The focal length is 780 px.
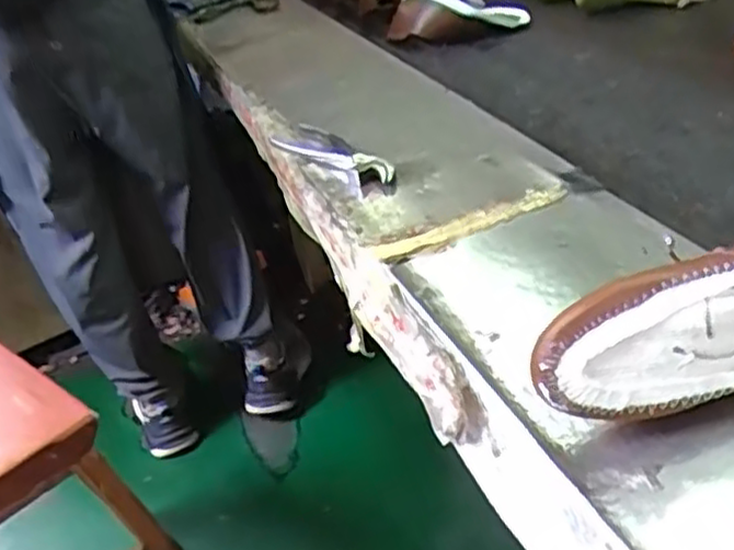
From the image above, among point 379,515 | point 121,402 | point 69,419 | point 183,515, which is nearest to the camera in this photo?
point 69,419

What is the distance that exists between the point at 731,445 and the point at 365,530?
846mm

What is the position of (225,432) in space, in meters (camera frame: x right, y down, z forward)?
(-0.266, 0.294, 1.454)

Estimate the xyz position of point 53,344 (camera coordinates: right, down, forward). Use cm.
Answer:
(-68.4, 15.2, 169.2)

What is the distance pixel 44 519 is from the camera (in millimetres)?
1303

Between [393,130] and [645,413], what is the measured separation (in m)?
0.629

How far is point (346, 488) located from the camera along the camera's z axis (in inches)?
49.67

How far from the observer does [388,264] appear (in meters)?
0.647

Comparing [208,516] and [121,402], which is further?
[121,402]

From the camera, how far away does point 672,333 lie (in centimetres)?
42.7

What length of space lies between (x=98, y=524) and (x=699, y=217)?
3.567 ft

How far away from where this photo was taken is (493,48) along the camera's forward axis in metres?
1.136

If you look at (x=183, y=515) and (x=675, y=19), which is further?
(x=183, y=515)

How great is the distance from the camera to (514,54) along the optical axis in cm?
111.2

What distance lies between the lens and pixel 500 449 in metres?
0.481

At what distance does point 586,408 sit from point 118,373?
44.34 inches

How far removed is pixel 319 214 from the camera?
28.92 inches

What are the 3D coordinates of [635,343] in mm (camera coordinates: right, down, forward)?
(149, 38, 429)

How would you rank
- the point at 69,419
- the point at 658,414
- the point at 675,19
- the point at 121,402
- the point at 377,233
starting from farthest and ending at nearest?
the point at 121,402 → the point at 675,19 → the point at 69,419 → the point at 377,233 → the point at 658,414

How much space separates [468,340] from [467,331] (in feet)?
0.039

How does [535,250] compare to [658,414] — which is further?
[535,250]

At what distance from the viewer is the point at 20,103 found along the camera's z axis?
1234 mm

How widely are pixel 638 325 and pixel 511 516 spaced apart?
0.135 metres
